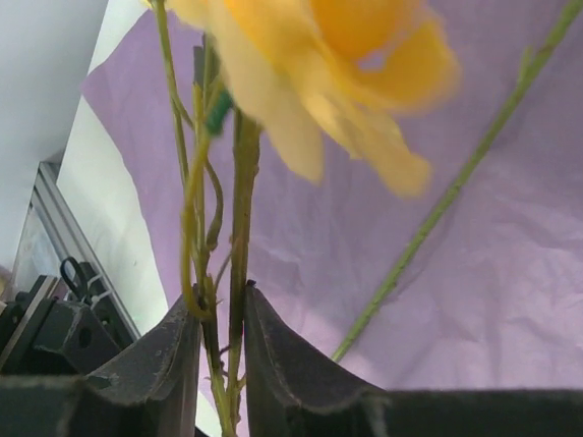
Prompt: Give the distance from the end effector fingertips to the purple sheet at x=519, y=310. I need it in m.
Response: 0.141m.

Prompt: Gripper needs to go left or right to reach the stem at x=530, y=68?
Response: Right.

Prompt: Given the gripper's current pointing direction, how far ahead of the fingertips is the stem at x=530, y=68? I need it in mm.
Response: 99mm.

